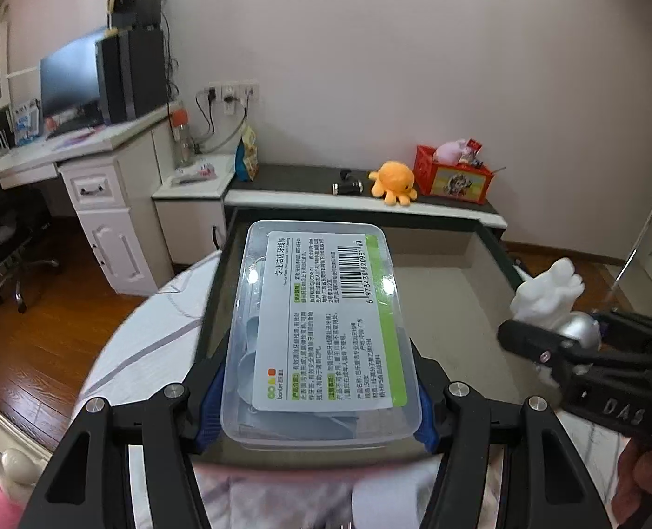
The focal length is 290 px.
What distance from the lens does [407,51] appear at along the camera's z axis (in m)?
0.932

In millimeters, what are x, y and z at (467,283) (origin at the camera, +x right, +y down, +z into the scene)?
(164, 22, 304)

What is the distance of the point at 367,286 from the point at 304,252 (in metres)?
0.027

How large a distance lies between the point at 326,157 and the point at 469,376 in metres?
1.211

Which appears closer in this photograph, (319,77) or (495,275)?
(495,275)

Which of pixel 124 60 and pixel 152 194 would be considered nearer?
pixel 124 60

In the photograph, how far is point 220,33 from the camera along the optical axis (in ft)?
2.774

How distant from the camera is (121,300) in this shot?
1.060m

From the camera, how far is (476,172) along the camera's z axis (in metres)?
1.080

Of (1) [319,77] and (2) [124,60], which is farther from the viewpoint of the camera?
(1) [319,77]

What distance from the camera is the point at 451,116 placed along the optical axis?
3.678ft

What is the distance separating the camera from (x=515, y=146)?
1.191 m

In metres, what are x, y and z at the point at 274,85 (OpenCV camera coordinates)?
(-0.213, -0.761, 1.034)

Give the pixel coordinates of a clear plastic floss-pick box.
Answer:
(320, 330)

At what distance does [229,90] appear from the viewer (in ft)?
3.358

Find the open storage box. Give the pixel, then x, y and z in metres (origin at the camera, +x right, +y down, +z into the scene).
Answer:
(454, 289), at (0.143, 0.028, 0.295)

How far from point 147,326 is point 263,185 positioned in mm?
956

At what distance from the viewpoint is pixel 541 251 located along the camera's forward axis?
1.635 meters

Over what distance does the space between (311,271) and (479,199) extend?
1.319 meters
